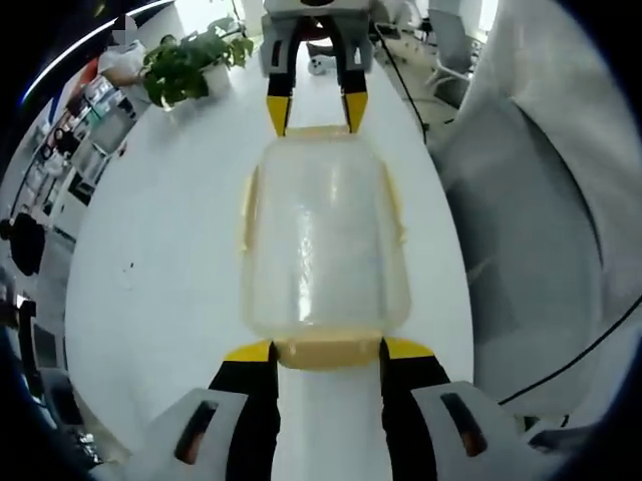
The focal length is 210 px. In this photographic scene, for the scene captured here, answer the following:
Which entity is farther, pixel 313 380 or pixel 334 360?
pixel 313 380

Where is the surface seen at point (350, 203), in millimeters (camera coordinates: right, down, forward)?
(24, -37, 209)

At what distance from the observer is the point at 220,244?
0.966 ft

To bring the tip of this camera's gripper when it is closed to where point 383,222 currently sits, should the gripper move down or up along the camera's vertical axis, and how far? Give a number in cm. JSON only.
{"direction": "up", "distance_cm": 6.9}

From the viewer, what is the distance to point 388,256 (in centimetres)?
19.8

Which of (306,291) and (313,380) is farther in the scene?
(313,380)

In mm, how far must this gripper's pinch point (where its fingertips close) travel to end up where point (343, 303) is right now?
58

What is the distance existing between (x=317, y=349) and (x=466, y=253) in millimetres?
273

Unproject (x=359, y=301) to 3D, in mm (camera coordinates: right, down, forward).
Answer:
(29, 53, 181)

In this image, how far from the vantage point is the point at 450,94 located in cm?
83.1

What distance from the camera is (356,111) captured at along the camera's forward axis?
0.566 feet

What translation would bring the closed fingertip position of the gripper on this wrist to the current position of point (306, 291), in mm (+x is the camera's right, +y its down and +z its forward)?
(-15, -7, 58)

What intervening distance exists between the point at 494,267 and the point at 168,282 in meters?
0.496

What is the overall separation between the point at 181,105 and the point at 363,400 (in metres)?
1.008

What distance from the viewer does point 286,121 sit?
17.9 centimetres

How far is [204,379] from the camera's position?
0.709 feet

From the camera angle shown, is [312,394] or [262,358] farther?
[312,394]

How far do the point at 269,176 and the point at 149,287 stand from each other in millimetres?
302

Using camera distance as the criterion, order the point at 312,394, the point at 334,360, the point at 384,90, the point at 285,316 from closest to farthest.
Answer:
1. the point at 334,360
2. the point at 285,316
3. the point at 312,394
4. the point at 384,90

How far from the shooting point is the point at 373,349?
109 mm

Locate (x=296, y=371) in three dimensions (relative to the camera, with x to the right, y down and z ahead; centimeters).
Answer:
(-3.6, 15.5, 21.9)

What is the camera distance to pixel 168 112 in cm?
56.1

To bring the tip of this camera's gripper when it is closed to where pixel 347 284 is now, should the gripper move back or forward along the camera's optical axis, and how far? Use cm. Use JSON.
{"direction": "forward", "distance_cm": 6.1}

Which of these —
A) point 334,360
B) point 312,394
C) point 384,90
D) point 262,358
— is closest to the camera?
point 262,358

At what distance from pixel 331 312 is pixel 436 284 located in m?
0.153

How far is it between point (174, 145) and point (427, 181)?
2.035 feet

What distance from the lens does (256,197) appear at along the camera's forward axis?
21.0 centimetres
